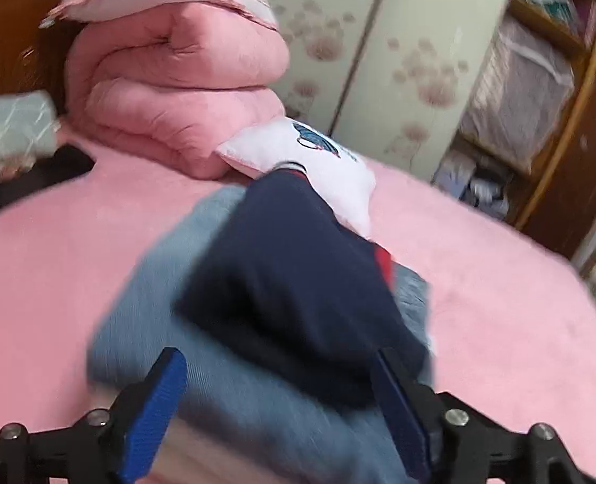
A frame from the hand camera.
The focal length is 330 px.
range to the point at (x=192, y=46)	65cm.
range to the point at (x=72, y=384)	27cm.
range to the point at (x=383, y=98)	219cm.
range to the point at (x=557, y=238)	221cm.
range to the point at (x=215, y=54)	69cm.
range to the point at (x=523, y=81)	189cm.
